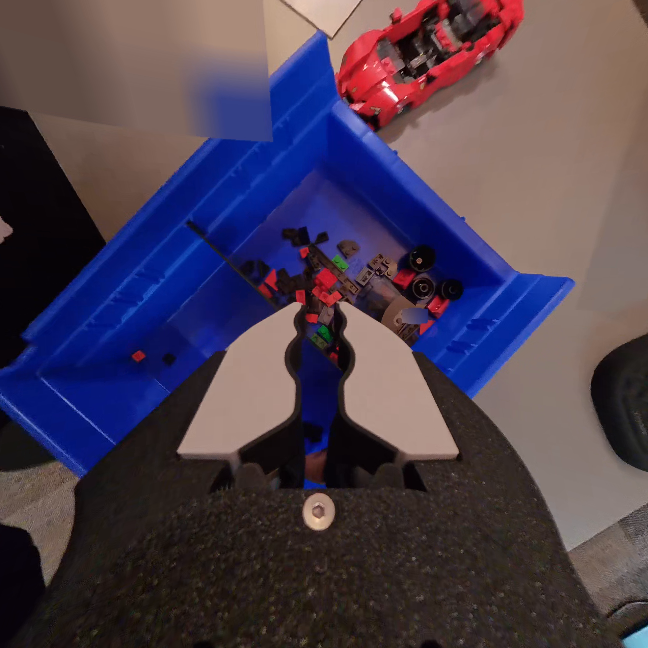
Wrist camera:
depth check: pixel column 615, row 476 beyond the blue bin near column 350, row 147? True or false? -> True.
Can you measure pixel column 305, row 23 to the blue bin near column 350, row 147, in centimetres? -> Approx. 15.5 cm.
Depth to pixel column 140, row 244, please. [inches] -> Approx. 6.5 in.
